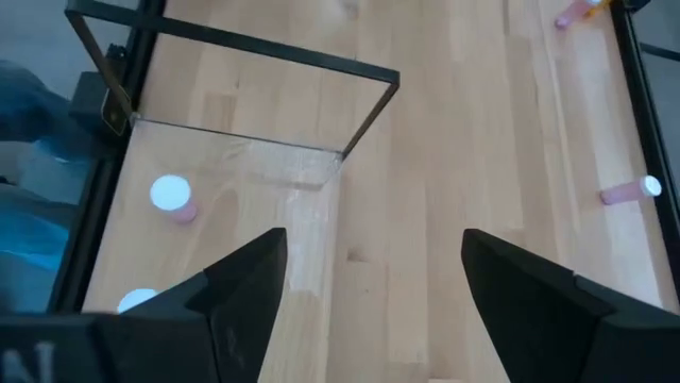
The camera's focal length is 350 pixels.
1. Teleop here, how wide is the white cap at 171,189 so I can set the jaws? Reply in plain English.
Roughly 1.1 inches.
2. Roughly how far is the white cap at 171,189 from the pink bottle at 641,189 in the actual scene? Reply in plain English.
It's about 21.5 inches.
